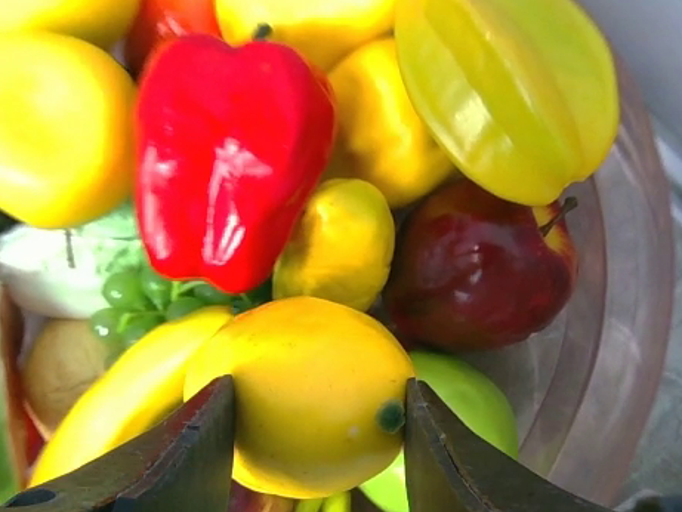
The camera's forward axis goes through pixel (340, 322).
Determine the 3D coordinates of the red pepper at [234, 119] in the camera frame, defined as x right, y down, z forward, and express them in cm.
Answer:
(-3.5, -6.7, 19.1)
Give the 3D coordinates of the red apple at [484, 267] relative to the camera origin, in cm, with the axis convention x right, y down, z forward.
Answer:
(5.6, -2.2, 22.6)
